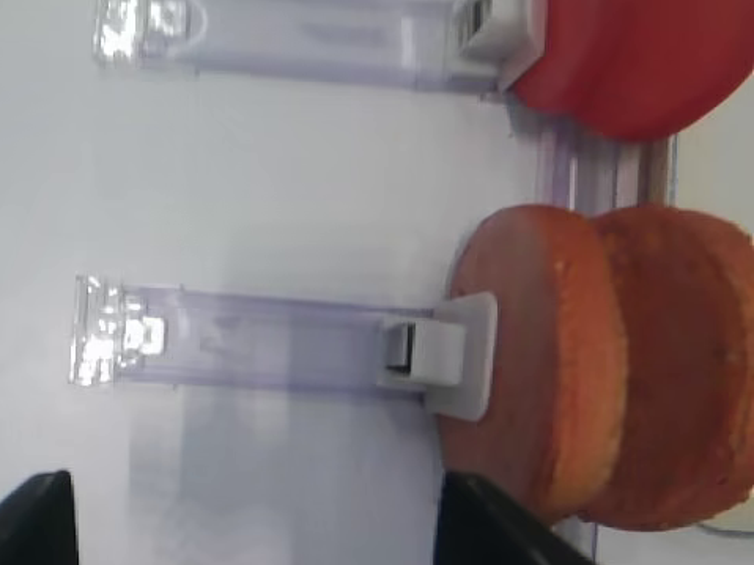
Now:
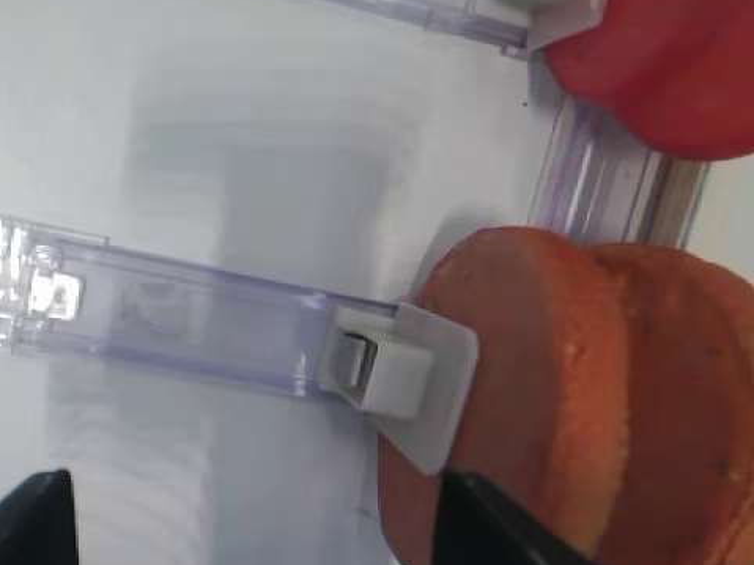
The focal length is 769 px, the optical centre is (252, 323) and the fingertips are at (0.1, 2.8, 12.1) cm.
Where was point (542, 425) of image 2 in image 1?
[550, 332]
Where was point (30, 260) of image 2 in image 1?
[122, 308]
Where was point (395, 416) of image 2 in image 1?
[442, 383]
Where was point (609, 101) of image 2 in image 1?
[566, 105]
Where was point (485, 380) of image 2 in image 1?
[506, 325]
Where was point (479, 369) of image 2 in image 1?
[500, 320]
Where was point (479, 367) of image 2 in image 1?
[500, 319]
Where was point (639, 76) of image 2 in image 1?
[582, 77]
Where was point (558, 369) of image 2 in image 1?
[553, 284]
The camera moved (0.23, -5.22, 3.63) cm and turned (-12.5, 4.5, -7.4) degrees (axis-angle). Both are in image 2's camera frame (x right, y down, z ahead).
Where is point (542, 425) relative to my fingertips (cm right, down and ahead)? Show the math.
In image 1: (550, 332)
Lens distortion: small
Corrected for the turn = (550, 332) rotated by (12.5, -4.5, 7.4) degrees = (494, 199)
Parallax in y = 199 - 425 = -226 px
Pixels from centre = 199 - 323 = -124 px
Depth = (focal length * move down - pixels from centre * move ahead) / parallax = (769 * (-5.22) - (-124) * 3.63) / (-226) = (-4014.18 - (-450.12)) / (-226) = -3564.06 / (-226) = 15.8 cm
Right of the camera = (x - centre x) * depth / focal length = (542 - 252) * 15.8 / 769 = 6.0 cm
Down from the camera = (y - centre y) * depth / focal length = (425 - 323) * 15.8 / 769 = 2.1 cm
Offset = (right, down, depth) - fingertips = (6.0, 2.1, 15.8) - (0.1, 2.8, 12.1) = (5.9, -0.7, 3.7) cm
Between the fingers? no
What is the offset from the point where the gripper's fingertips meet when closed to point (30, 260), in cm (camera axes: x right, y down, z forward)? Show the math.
In image 1: (122, 308)
Lens distortion: small
Corrected for the turn = (122, 308) rotated by (12.5, -4.5, 7.4) degrees = (68, 114)
Parallax in y = 114 - 260 = -146 px
Pixels from centre = 114 - 323 = -209 px
Depth = (focal length * move down - pixels from centre * move ahead) / parallax = (769 * (-5.22) - (-209) * 3.63) / (-146) = (-4014.18 - (-758.67)) / (-146) = -3255.51 / (-146) = 22.3 cm
Right of the camera = (x - centre x) * depth / focal length = (30 - 252) * 22.3 / 769 = -6.4 cm
Down from the camera = (y - centre y) * depth / focal length = (260 - 323) * 22.3 / 769 = -1.8 cm
Offset = (right, down, depth) - fingertips = (-6.4, -1.8, 22.3) - (0.1, 2.8, 12.1) = (-6.5, -4.6, 10.2) cm
Between the fingers? no
